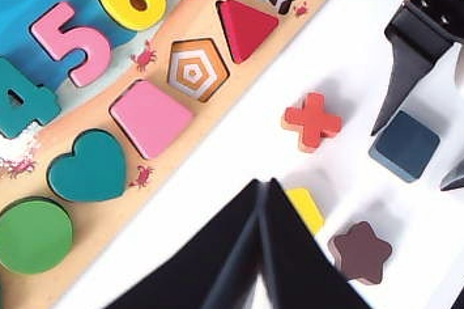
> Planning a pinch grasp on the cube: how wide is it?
~3.0 cm
